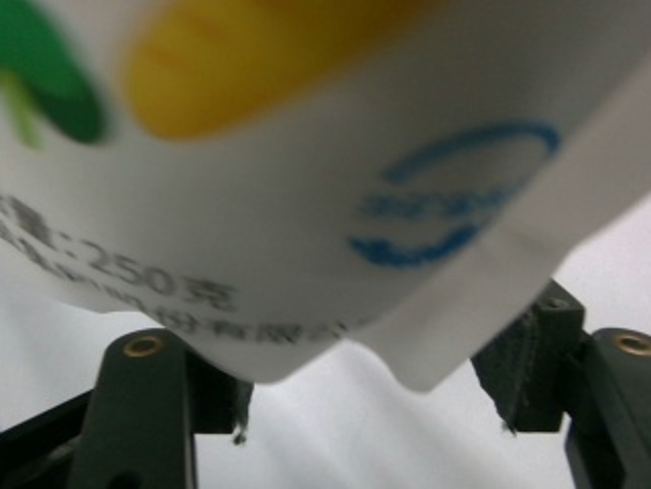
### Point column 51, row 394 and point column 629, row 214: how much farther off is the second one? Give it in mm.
33

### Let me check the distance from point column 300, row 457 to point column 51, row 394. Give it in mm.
89

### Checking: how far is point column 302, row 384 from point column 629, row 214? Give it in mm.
151

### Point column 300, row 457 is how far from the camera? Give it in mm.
129

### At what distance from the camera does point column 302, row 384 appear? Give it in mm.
145

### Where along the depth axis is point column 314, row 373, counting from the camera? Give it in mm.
147

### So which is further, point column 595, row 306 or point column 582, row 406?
point column 595, row 306

